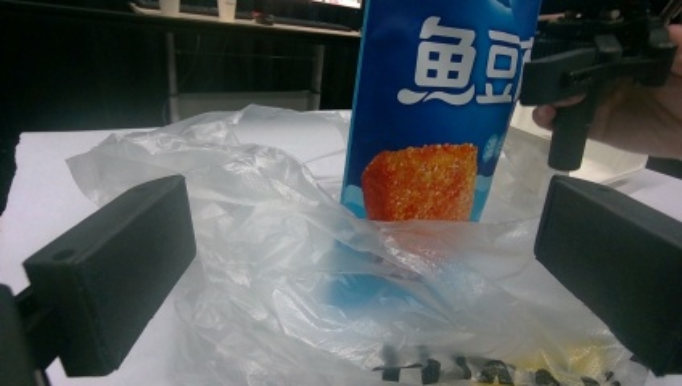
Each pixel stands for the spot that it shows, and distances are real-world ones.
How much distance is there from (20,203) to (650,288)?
35.3 centimetres

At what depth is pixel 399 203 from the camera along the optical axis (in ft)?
0.589

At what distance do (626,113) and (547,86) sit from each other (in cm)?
9.8

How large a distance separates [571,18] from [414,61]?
0.553 feet

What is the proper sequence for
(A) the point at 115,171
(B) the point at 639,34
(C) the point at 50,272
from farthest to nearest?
(B) the point at 639,34, (A) the point at 115,171, (C) the point at 50,272

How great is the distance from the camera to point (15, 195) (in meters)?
0.266

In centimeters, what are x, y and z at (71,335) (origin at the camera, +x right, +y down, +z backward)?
(-4.4, 2.3, -5.7)

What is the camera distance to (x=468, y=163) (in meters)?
0.189

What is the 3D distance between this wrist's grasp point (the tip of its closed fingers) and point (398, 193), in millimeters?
67

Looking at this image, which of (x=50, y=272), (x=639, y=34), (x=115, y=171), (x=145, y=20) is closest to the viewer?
(x=50, y=272)

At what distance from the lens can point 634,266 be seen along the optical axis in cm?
6.5

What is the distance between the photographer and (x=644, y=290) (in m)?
0.063

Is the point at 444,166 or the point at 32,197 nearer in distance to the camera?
the point at 444,166

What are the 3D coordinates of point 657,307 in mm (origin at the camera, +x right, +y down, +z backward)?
(56, 20, -61)

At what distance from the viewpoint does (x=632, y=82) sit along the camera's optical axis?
24.3 cm

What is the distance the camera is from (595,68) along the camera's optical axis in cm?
20.7

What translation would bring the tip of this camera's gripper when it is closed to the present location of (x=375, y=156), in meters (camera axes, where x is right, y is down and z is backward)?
(0.007, -0.025, -0.056)

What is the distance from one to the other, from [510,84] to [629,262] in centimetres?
14.1

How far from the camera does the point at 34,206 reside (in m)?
0.258

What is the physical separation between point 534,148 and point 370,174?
24.6cm

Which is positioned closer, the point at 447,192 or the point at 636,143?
the point at 447,192

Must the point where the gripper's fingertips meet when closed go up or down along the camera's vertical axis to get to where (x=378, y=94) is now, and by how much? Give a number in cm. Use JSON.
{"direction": "up", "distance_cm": 5.2}

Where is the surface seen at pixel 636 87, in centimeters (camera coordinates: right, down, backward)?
(20.7, -7.4, -24.3)

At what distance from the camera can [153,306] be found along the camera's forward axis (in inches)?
2.84

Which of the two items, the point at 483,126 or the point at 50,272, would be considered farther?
the point at 483,126

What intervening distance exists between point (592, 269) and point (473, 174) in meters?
0.125

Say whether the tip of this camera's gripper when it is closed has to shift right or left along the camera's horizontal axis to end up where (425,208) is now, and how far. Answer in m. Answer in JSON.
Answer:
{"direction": "right", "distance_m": 0.035}
